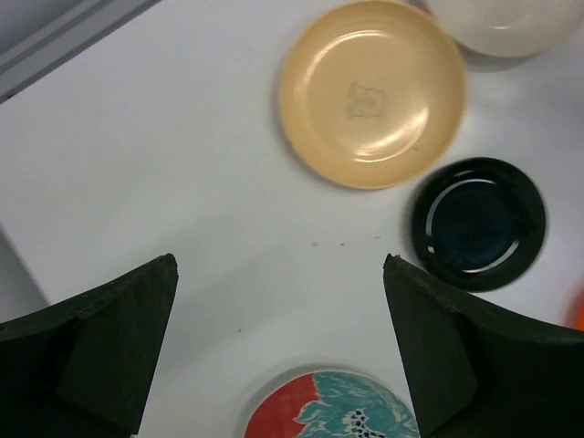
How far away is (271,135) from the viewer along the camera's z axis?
40.9 centimetres

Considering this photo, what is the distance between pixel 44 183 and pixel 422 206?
0.441 meters

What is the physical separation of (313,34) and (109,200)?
0.984ft

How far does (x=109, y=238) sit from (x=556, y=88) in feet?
1.766

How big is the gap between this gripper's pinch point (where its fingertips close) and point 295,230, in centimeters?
26.7

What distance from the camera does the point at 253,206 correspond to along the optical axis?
41.6 cm

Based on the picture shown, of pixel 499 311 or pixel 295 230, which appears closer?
pixel 499 311

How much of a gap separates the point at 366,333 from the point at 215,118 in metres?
0.307

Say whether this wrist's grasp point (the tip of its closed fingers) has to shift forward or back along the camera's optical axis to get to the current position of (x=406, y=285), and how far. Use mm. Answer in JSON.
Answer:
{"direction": "back", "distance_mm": 30}

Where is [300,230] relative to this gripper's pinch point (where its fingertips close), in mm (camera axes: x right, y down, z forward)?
(13, -6, 267)

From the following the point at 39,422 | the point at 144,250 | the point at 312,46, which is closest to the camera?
the point at 39,422

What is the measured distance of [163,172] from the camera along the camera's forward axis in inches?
16.38

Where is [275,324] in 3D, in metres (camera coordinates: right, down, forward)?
(-0.024, 0.125, 0.425)

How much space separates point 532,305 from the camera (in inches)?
16.22

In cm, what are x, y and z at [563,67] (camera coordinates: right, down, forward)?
(29.5, -16.7, 39.0)

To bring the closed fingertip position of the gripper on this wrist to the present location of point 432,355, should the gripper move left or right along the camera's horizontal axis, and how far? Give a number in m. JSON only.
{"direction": "right", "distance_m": 0.044}

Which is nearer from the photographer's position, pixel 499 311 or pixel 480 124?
pixel 499 311

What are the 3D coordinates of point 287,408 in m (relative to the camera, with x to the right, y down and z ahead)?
(-0.009, 0.222, 0.417)

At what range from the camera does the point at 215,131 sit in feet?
1.346

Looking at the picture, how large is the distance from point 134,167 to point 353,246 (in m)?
0.272

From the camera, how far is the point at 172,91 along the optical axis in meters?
0.408

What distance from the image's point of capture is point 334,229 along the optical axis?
41.5cm

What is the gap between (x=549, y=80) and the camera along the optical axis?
0.392m

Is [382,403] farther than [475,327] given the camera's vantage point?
Yes

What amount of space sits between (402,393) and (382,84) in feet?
1.187

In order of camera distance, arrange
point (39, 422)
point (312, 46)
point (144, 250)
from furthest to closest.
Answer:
point (144, 250), point (312, 46), point (39, 422)

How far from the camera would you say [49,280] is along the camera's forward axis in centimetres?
43.0
